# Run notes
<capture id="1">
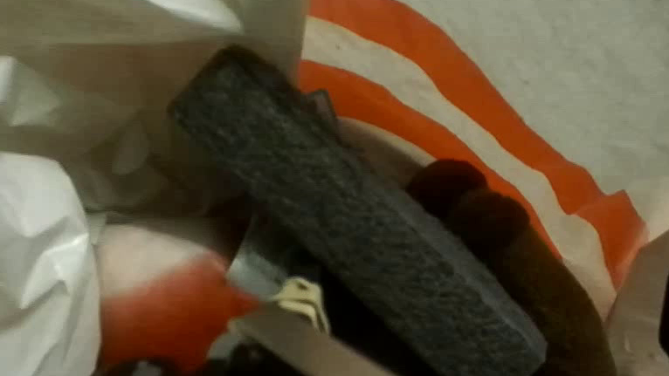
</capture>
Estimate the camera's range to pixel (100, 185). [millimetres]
202 millimeters from the camera.

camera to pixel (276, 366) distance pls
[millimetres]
I'd estimate 107 millimeters.

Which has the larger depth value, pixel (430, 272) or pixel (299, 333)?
Pixel (430, 272).

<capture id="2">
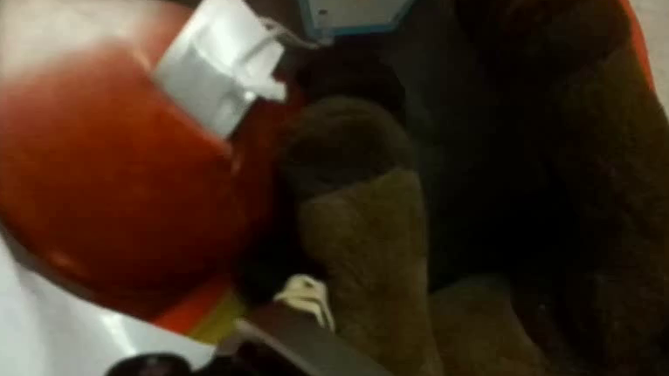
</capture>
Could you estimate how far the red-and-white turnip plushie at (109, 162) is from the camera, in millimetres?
134 millimeters or so.

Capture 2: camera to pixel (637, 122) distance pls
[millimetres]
134 millimeters.

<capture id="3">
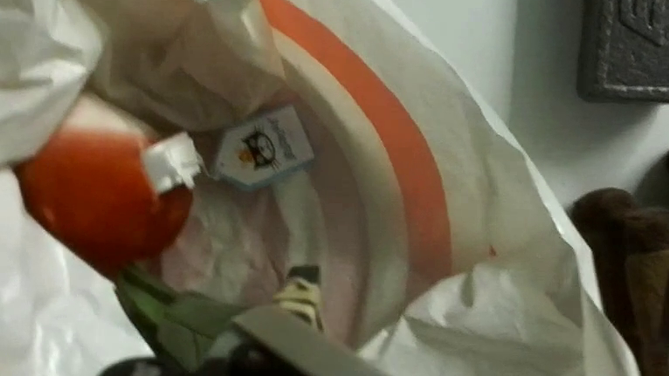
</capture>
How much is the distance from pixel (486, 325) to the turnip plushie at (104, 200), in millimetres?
Estimated: 179 millimeters.

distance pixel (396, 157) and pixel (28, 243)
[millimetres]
Roughly 168 millimeters.

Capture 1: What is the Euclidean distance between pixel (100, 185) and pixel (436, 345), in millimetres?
Close to 113 millimeters.

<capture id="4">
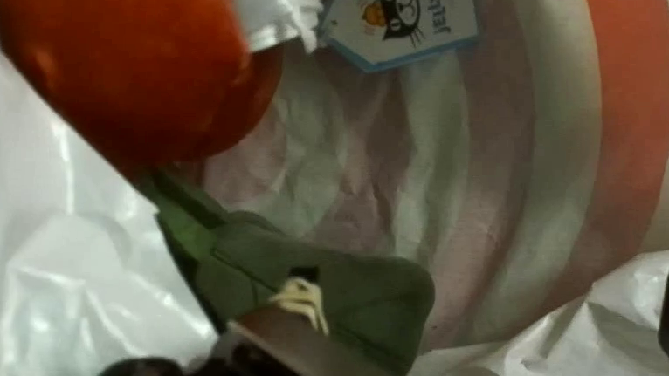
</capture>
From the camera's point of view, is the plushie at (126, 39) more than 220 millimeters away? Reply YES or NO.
NO

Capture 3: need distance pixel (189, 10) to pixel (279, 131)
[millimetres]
Somewhere around 74 millimeters.

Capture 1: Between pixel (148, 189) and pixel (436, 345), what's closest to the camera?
Looks like pixel (436, 345).

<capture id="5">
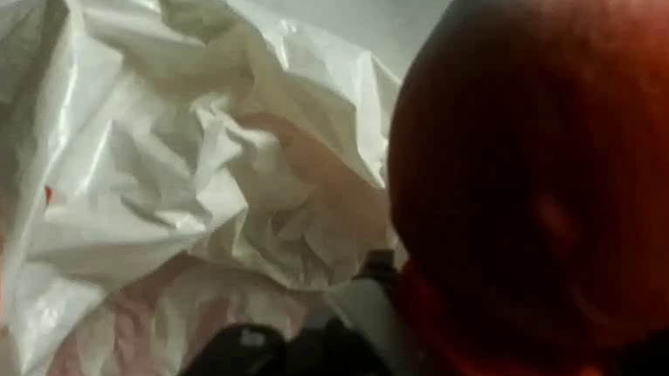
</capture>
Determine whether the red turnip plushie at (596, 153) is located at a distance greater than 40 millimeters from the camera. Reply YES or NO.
YES

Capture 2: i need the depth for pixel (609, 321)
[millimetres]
Approximately 142 millimeters.

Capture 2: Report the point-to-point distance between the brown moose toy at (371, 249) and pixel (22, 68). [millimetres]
Close to 80 millimeters.

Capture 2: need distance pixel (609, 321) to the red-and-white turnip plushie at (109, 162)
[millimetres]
Close to 114 millimeters.

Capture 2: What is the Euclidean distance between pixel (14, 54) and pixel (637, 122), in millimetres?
Approximately 130 millimeters.

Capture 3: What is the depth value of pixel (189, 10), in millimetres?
Pixel (189, 10) sits about 289 millimeters away.

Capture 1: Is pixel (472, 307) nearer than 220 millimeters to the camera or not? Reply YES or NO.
YES

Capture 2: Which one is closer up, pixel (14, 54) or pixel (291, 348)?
Pixel (291, 348), it seems.

